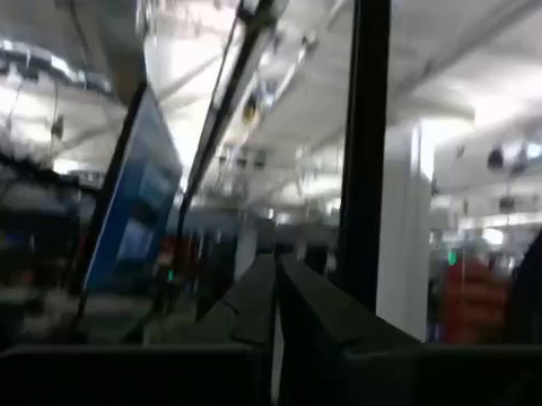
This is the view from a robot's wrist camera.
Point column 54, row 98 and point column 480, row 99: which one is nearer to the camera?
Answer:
Point column 480, row 99.
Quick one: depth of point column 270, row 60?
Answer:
About 2.25 meters.
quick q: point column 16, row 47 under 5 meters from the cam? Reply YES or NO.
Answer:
YES.
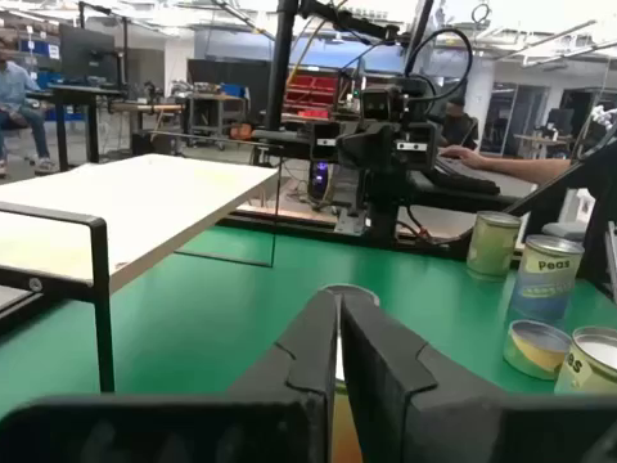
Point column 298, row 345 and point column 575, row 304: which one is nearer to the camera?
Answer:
Point column 298, row 345.
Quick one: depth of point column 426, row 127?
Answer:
About 0.55 meters.
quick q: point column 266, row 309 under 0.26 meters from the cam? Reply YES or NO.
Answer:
NO.
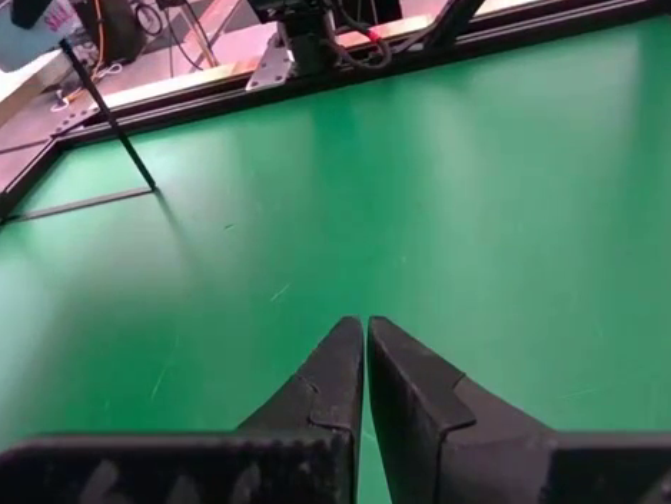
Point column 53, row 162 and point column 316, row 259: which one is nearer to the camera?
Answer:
Point column 316, row 259.
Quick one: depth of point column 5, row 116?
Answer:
About 0.30 meters.
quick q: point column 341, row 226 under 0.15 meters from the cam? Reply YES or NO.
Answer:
NO.
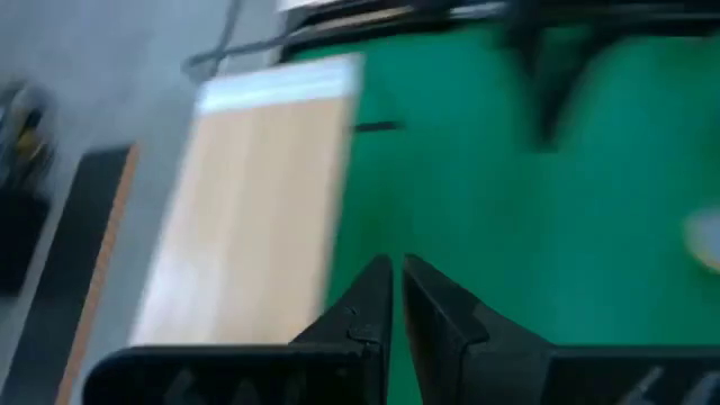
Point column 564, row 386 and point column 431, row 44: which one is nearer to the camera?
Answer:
Point column 564, row 386.
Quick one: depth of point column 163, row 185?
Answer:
About 1.63 meters.
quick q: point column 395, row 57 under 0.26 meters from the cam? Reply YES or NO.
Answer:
NO.
